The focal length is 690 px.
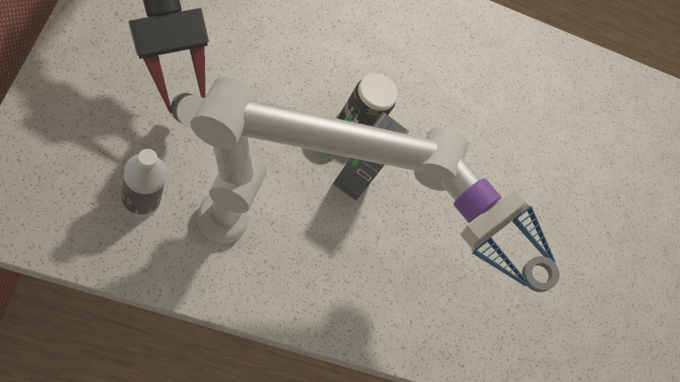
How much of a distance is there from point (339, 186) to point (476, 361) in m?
0.442

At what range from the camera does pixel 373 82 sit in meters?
1.402

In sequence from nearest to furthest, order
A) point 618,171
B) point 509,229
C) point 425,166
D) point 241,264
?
point 425,166, point 241,264, point 509,229, point 618,171

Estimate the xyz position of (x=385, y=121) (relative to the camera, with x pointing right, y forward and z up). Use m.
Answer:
(0.084, 1.287, 0.129)

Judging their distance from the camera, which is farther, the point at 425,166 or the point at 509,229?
the point at 509,229

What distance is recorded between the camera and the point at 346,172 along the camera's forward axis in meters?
1.374

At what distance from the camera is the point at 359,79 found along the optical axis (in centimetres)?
157.3

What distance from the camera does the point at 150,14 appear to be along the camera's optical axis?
3.928 feet

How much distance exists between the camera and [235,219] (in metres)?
1.262

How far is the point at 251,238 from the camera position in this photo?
4.332ft

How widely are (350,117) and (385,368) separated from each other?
51.2 centimetres

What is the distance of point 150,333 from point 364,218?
0.996 metres

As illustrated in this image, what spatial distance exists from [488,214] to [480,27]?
32.62 inches

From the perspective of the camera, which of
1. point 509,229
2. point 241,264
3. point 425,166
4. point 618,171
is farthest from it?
point 618,171

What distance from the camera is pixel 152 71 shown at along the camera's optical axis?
1.224 meters

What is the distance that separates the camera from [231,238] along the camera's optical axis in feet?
4.215

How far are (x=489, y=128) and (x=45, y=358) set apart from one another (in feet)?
4.560

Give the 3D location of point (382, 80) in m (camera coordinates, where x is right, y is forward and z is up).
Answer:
(0.087, 1.411, 0.225)

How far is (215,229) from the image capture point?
1268 mm

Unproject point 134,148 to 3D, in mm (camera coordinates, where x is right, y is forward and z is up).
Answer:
(-393, 1325, 81)

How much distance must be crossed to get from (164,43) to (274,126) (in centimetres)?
32.3
